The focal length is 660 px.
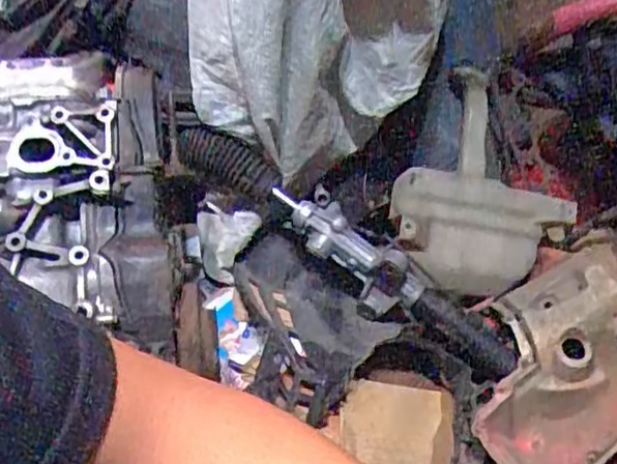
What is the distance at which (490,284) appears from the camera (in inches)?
40.34

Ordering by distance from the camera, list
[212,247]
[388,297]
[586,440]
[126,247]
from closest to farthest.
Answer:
[126,247], [586,440], [388,297], [212,247]

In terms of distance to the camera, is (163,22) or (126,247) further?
(163,22)

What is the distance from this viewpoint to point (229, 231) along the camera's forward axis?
1.095 metres

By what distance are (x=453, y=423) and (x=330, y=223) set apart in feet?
1.135

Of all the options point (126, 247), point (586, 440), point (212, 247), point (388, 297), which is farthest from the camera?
point (212, 247)

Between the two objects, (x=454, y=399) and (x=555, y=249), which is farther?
(x=555, y=249)

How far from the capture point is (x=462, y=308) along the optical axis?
99.8 cm

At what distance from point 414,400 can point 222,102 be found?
522 mm

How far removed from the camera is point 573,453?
0.898 metres

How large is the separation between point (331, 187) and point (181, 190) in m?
0.263

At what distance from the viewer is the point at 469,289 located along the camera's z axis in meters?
1.015

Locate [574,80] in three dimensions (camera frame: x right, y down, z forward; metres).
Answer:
(0.431, -0.246, 1.068)

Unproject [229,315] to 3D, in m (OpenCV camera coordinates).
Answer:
(-0.127, 0.134, 1.058)

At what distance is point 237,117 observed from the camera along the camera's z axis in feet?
3.147

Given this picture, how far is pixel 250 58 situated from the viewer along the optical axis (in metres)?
0.874

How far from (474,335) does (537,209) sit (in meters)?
0.223

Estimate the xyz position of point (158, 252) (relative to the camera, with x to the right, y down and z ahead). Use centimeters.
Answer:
(-17.2, 2.3, 75.7)

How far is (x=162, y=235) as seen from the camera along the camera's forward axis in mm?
771

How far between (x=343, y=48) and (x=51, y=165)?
15.29 inches

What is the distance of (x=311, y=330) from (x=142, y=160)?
1.412 feet

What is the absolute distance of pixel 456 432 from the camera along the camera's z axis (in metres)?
0.968
